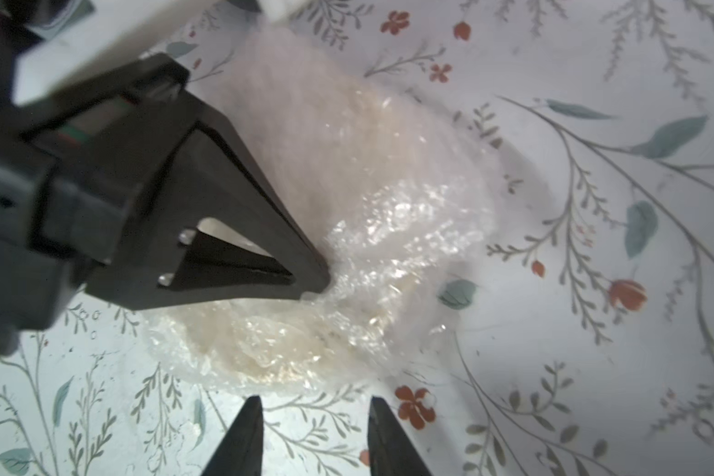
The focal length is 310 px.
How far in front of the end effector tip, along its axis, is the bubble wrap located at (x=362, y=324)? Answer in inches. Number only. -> 1.6
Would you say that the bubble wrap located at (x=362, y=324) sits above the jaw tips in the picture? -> yes
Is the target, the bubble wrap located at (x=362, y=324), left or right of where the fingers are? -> right
